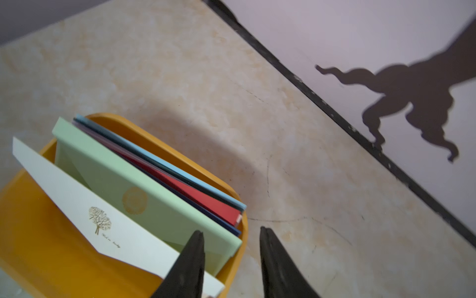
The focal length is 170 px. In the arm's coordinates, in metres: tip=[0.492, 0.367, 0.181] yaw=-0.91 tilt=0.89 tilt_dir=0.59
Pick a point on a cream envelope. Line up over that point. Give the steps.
Cream envelope: at (116, 236)
Where the gripper would land: (226, 232)
Error right in the picture ≈ -0.096 m
Error up in the picture ≈ -0.004 m
Picture right, in the arm's axes = (cos(yaw), sin(yaw)) = (cos(-0.91), sin(-0.91)) = (0.614, -0.790)
Picture up, in the arm's axes = (-sin(yaw), cos(yaw)) = (0.790, 0.614)
Move = error right · picture right + error up · picture up = -0.096 · (0.614, -0.790) + (-0.004) · (0.790, 0.614) = (-0.062, 0.073) m
New position = tip + move = (0.492, 0.367) + (-0.062, 0.073) = (0.430, 0.440) m
Length of the move = √((-0.062)² + 0.073²) = 0.096 m
Lined up before the move (within 0.02 m)? 0.096 ≥ 0.02, so no
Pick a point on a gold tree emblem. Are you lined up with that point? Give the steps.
Gold tree emblem: at (101, 220)
Where the gripper would land: (226, 232)
Error right in the picture ≈ -0.110 m
Error up in the picture ≈ 0.007 m
Picture right, in the arm's axes = (cos(yaw), sin(yaw)) = (cos(-0.91), sin(-0.91)) = (0.614, -0.790)
Picture up, in the arm's axes = (-sin(yaw), cos(yaw)) = (0.790, 0.614)
Move = error right · picture right + error up · picture up = -0.110 · (0.614, -0.790) + 0.007 · (0.790, 0.614) = (-0.062, 0.091) m
New position = tip + move = (0.492, 0.367) + (-0.062, 0.091) = (0.430, 0.458) m
Length of the move = √((-0.062)² + 0.091²) = 0.110 m
Lined up (within 0.02 m)? 0.110 ≥ 0.02, so no
